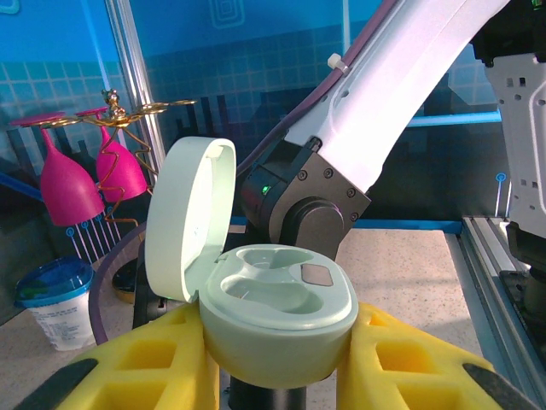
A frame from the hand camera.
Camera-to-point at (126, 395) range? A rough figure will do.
6 centimeters.
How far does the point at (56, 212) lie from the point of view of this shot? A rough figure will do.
53 centimeters.
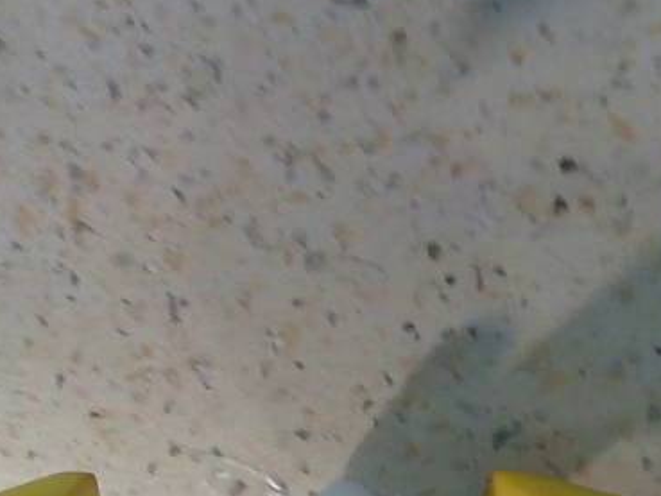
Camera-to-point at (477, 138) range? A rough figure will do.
10 centimeters.
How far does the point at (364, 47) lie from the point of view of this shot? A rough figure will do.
10 centimeters.
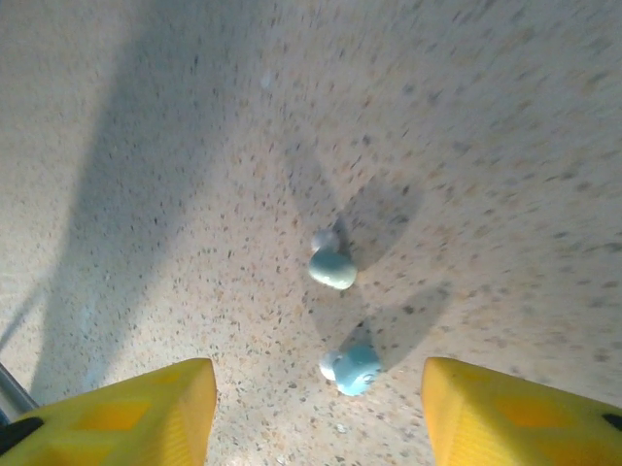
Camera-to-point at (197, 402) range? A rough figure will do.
8 centimeters.
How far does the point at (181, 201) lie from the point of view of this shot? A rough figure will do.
24 centimeters.
